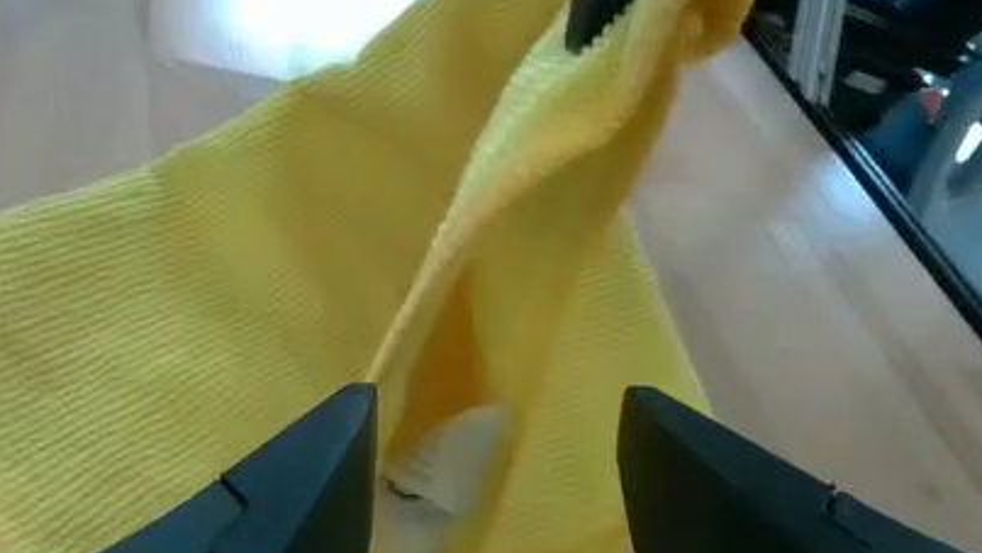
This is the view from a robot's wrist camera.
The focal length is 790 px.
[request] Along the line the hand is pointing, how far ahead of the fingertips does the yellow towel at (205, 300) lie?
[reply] 7.6 centimetres
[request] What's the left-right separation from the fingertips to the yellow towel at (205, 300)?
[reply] 6.4 centimetres left
